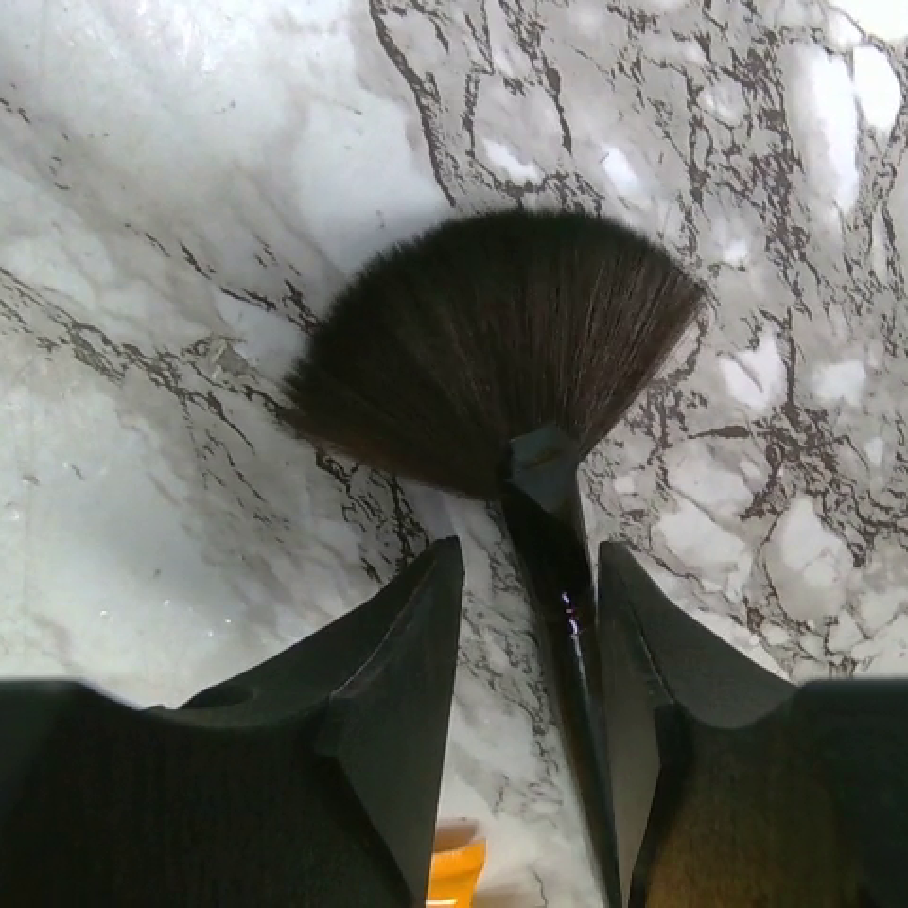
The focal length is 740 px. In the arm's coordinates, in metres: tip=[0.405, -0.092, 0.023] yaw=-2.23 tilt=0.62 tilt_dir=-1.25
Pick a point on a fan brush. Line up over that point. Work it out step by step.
Fan brush: pixel (490, 341)
Spot straight below the gripper: (529, 557)
Error right in the picture ≈ -0.004 m
Error up in the picture ≈ 0.043 m
Picture right, in the arm's axes = (cos(yaw), sin(yaw)) = (cos(-2.23), sin(-2.23)) = (-0.612, -0.790)
Picture up, in the arm's axes = (-sin(yaw), cos(yaw)) = (0.790, -0.612)
Move = error right × picture right + error up × picture up = -0.004 × (-0.612, -0.790) + 0.043 × (0.790, -0.612) = (0.036, -0.023) m
Goal = tip + move = (0.405, -0.092) + (0.036, -0.023) = (0.441, -0.115) m
Length of the move = √(0.036² + (-0.023)²) = 0.043 m
Already lined up (within 0.02 m)? 0.043 ≥ 0.02, so no
